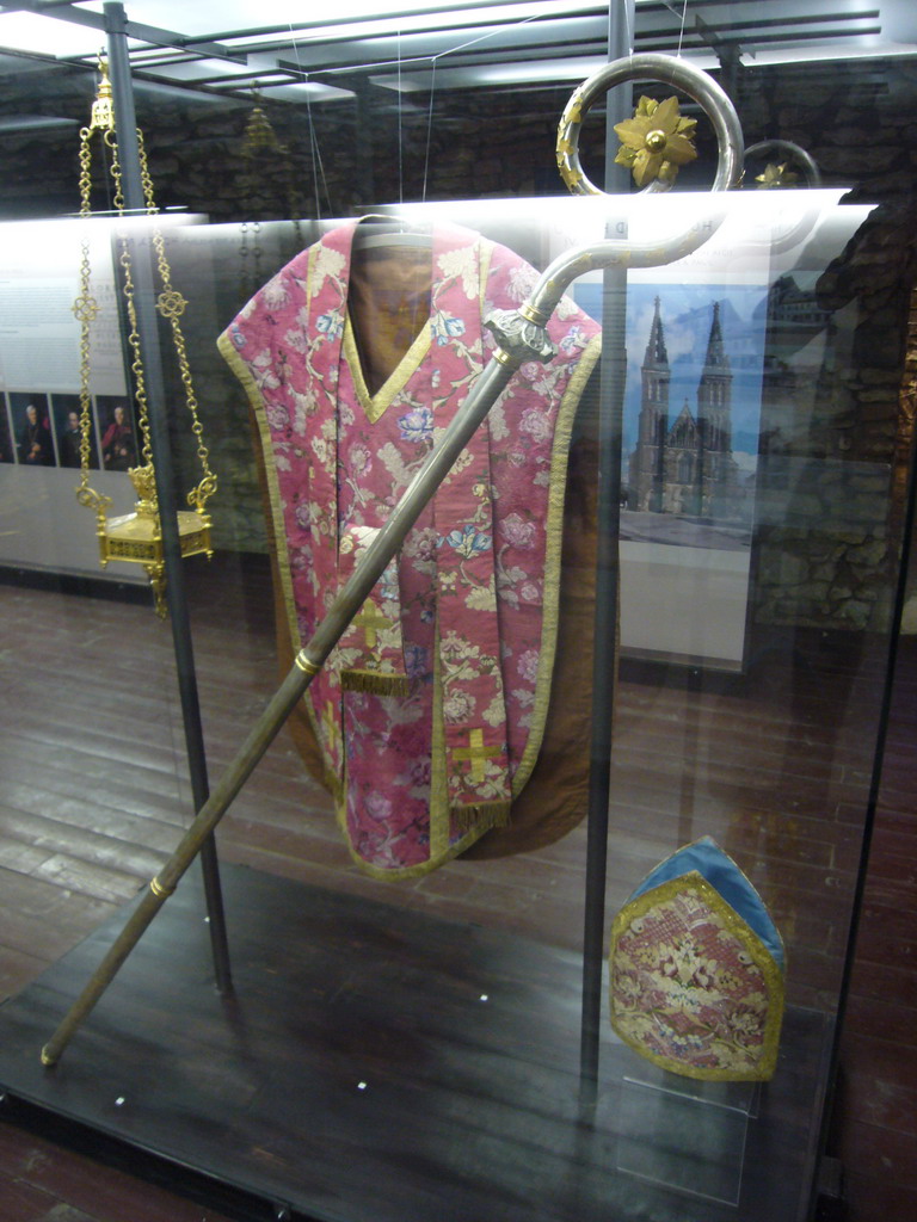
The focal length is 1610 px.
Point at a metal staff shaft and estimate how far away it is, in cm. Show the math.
Pixel: (408, 510)
Opposite edges: (42, 1060), (717, 92)
Span in pixels = √((717 − 42)² + (1060 − 92)²) = 1180 px
Real span ≈ 171.5 cm
Depth = focal length × real span ÷ span in pixels = 1610 × 171.5 ÷ 1180 = 234.0 cm
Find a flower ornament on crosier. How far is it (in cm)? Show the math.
Pixel: (656, 141)
Opposite edges: (642, 186), (669, 98)
Span in pixels = √((669 − 642)² + (186 − 98)²) = 92 px
Real span ≈ 12.6 cm
Depth = focal length × real span ÷ span in pixels = 1610 × 12.6 ÷ 92 = 220.5 cm
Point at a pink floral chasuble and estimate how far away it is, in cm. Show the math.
Pixel: (460, 560)
Opposite edges: (352, 227), (441, 863)
Span in pixels = √((441 − 352)² + (863 − 227)²) = 642 px
Real span ≈ 105.0 cm
Depth = focal length × real span ÷ span in pixels = 1610 × 105.0 ÷ 642 = 263.3 cm
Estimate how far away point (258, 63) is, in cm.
257.6
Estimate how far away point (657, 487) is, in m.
2.501
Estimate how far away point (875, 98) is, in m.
2.233
